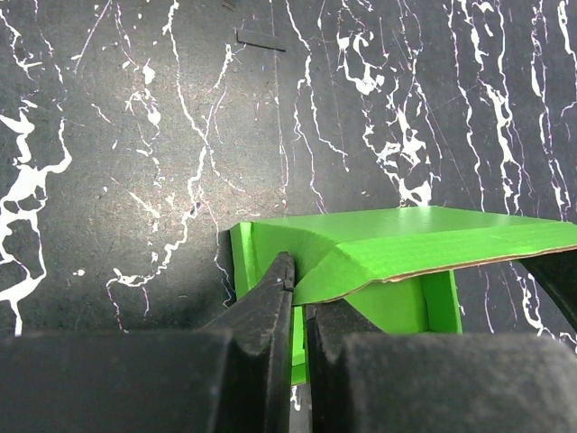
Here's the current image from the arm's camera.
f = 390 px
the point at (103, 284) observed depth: 18.0 cm
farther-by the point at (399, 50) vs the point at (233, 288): 6.6 cm
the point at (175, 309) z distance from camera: 19.1 cm
